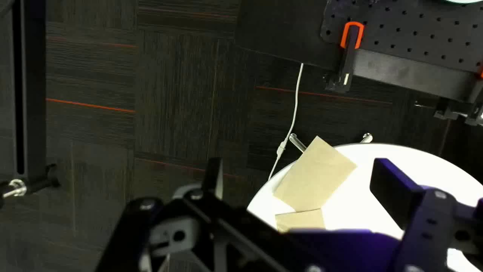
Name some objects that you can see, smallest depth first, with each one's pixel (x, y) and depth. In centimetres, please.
1. brown paper sheet: [319, 170], 59.2 cm
2. brown paper sheet: [313, 219], 61.7 cm

